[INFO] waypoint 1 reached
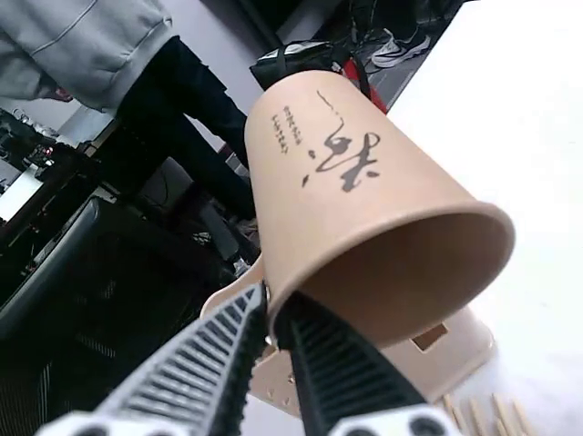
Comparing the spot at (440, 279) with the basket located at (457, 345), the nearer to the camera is the spot at (440, 279).
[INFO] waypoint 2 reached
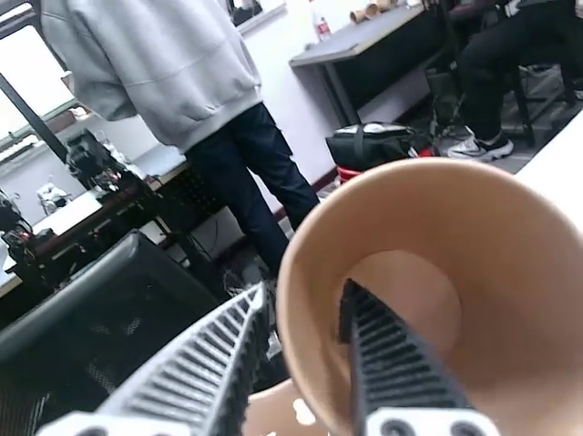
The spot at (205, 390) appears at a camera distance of 85 mm.
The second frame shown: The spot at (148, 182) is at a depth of 1174 mm.
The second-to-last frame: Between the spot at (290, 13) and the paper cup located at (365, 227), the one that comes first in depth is the paper cup located at (365, 227).
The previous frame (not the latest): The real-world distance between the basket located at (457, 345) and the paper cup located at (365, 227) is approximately 258 mm.
